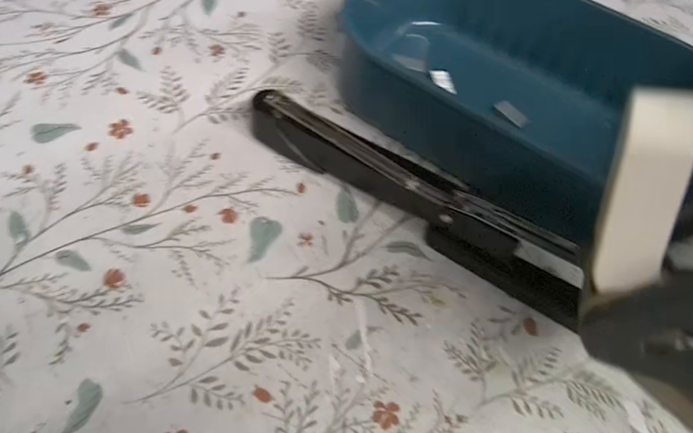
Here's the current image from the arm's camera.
How far off is the surface at 459,354 from whoever took this picture? Looks like 318 millimeters.
How much distance separates the camera from the surface at 70,29? The surface at 70,29 sits about 398 millimeters away.
What distance is the surface at 412,430 from the camera at? Around 289 millimeters.
How far away does the surface at 364,120 sit from the point where this was shot? Somewhere near 397 millimeters.
Let me know the depth of the surface at 439,315. Maybe 329 millimeters.
Compute the depth of the surface at 525,298 in camera coordinates. Looks like 343 millimeters.
